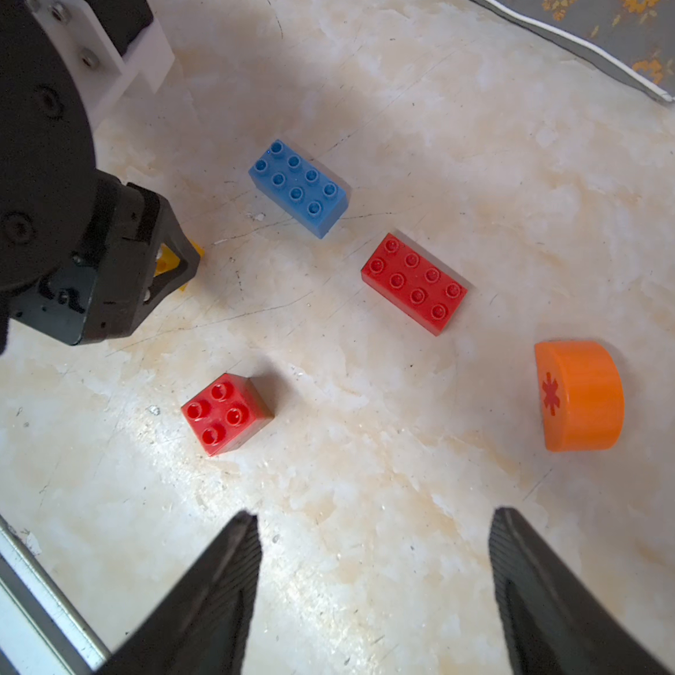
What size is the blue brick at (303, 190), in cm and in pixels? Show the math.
Physical span ≈ 6.6 cm
Edge pixels: (261, 156), (338, 219)
Span in the image = √((338 - 261)² + (219 - 156)²) = 99 px
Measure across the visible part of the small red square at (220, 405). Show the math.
Physical span ≈ 3.5 cm
Edge pixels: (208, 386), (244, 441)
Span in the image = √((244 - 208)² + (441 - 386)²) = 66 px
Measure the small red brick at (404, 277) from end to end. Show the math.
Physical span ≈ 6.4 cm
Edge pixels: (373, 253), (453, 314)
Span in the image = √((453 - 373)² + (314 - 253)²) = 101 px
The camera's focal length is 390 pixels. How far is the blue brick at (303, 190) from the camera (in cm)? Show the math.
Distance from the camera = focal length · physical span / span in the image = 390 · 6.6 / 99 = 26.0 cm
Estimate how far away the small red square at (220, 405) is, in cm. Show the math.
Distance from the camera = focal length · physical span / span in the image = 390 · 3.5 / 66 = 20.7 cm
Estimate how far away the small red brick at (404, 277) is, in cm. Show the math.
Distance from the camera = focal length · physical span / span in the image = 390 · 6.4 / 101 = 24.7 cm
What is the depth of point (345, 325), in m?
0.270
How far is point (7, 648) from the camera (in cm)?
23.3
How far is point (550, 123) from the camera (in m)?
0.297
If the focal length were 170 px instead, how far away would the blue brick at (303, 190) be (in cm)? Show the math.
Distance from the camera = focal length · physical span / span in the image = 170 · 6.6 / 99 = 11.3 cm
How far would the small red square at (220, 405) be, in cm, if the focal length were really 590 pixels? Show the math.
Distance from the camera = focal length · physical span / span in the image = 590 · 3.5 / 66 = 31.3 cm
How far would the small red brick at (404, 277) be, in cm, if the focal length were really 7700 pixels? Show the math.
Distance from the camera = focal length · physical span / span in the image = 7700 · 6.4 / 101 = 487.9 cm
